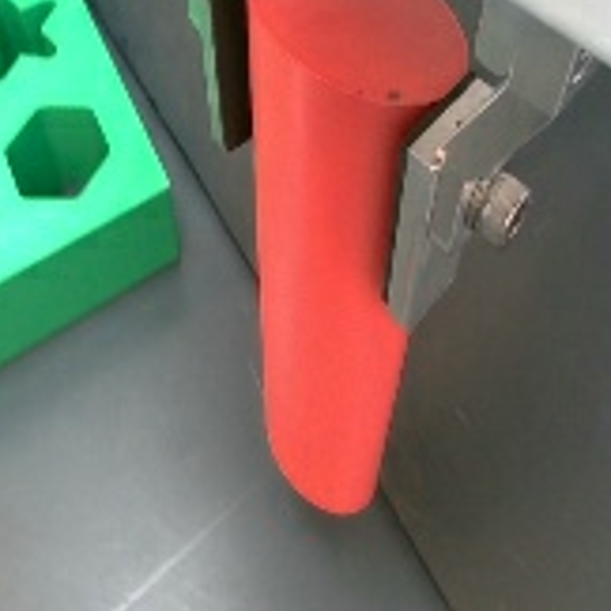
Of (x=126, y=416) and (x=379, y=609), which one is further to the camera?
(x=126, y=416)

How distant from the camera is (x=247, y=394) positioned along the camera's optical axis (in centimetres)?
31.2

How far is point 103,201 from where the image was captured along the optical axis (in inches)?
11.48

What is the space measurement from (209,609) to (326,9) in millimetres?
214

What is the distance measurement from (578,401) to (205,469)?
174 mm

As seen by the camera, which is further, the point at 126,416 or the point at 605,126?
the point at 126,416

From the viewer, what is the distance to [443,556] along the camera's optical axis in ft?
0.89

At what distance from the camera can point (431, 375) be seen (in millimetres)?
273

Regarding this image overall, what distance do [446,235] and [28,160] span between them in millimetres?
272

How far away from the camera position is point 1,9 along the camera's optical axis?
349 millimetres

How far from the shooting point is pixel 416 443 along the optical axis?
0.913 ft

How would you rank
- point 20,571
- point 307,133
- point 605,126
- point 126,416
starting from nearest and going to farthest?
point 307,133 → point 605,126 → point 20,571 → point 126,416

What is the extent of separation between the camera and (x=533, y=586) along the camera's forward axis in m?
0.25

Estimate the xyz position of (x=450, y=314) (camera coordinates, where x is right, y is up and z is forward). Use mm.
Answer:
(66, -3, 268)

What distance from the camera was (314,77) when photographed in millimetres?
118

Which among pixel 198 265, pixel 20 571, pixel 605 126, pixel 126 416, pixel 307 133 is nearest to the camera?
pixel 307 133

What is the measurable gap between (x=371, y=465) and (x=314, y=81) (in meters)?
0.12

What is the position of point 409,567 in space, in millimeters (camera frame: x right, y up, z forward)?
(50, -95, 284)

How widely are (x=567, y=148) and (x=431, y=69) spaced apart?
5.54 inches

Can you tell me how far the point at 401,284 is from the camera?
13.4cm

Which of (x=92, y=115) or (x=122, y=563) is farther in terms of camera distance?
(x=92, y=115)

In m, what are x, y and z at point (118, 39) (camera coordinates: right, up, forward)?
(-0.128, 0.137, 0.401)

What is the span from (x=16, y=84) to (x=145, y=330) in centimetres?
12.2
